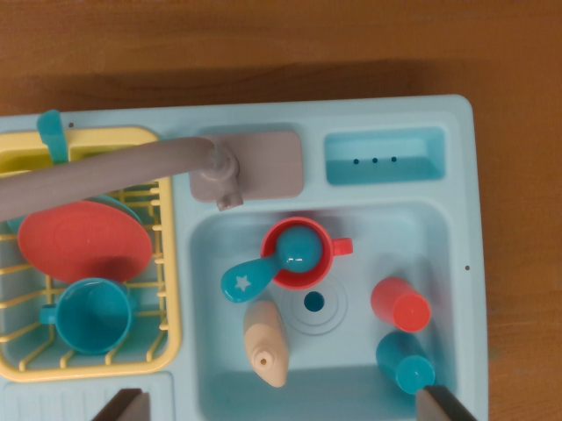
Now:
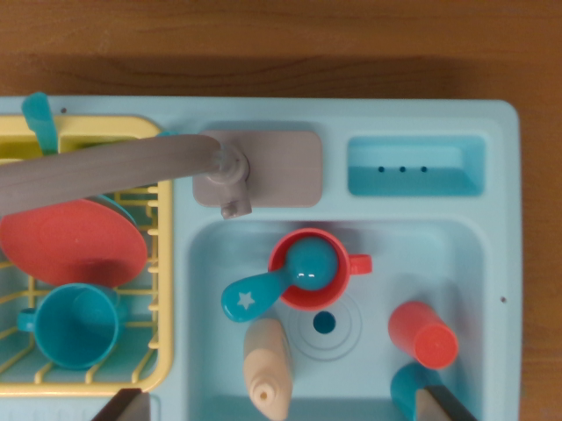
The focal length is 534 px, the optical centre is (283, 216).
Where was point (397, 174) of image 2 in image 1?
[370, 165]
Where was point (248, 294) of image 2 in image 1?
[245, 277]
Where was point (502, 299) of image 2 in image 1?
[466, 267]
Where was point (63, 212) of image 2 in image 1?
[76, 215]
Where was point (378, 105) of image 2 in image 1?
[348, 105]
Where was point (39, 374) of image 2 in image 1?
[63, 359]
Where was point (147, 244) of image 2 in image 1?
[152, 240]
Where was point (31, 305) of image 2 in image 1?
[49, 302]
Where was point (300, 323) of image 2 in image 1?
[292, 303]
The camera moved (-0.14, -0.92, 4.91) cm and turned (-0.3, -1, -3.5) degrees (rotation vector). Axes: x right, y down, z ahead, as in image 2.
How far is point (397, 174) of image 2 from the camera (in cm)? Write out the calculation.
Same point in image 1: (370, 165)
Lens distortion: small
Corrected for the turn = (370, 165) rotated by (0.3, 1, 3.5) degrees = (383, 168)
Shift in x = 383 - 397 = -14 px
Pixels from centre = 383 - 283 = 100 px
Depth = (focal length * move right - pixels from centre * move ahead) / shift = (534 * (-0.14) - 100 * 4.91) / (-14) = (-74.76 - 491) / (-14) = -565.76 / (-14) = 40.4 cm
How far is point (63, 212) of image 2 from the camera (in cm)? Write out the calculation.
Same point in image 1: (76, 215)
Lens distortion: small
Corrected for the turn = (76, 215) rotated by (0.3, 1, 3.5) degrees = (87, 200)
Shift in x = 87 - 63 = 24 px
Pixels from centre = 87 - 283 = -196 px
Depth = (focal length * move right - pixels from centre * move ahead) / shift = (534 * (-0.14) - (-196) * 4.91) / 24 = (-74.76 - (-962.36)) / 24 = 887.6 / 24 = 37.0 cm
